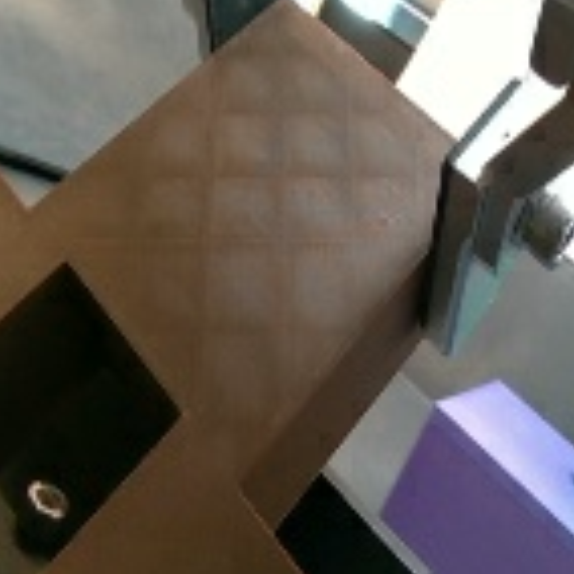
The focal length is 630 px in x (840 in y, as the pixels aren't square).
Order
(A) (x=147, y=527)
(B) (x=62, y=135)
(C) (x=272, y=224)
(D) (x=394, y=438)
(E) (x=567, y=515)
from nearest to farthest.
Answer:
(A) (x=147, y=527) < (C) (x=272, y=224) < (E) (x=567, y=515) < (B) (x=62, y=135) < (D) (x=394, y=438)

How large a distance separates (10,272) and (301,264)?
0.163ft

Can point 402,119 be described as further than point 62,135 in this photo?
No

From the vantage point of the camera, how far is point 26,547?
13.6cm

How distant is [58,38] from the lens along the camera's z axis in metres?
0.38

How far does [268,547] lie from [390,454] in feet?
0.97

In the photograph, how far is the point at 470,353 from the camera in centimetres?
54.2

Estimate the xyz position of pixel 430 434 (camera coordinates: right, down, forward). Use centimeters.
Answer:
(5.9, 4.6, 25.5)

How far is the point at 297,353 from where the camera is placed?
0.334 feet

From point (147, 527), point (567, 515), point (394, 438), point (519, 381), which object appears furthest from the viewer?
point (519, 381)

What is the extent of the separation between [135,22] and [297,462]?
406 mm

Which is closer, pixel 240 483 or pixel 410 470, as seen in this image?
pixel 240 483

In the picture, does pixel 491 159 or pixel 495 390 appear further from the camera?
pixel 495 390

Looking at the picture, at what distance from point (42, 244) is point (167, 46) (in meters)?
0.41

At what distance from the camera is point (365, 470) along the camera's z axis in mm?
327

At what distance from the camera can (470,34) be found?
0.65 metres

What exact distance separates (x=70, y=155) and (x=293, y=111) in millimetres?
280

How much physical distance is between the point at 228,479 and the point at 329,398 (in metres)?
0.02

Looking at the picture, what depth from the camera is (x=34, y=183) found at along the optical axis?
34.3cm

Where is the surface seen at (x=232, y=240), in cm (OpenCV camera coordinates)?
(-1.0, -0.6, 11.2)

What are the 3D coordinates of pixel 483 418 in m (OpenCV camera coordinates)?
(0.093, 0.047, 0.293)

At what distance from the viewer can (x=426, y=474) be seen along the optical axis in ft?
0.83

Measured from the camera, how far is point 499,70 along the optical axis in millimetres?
634
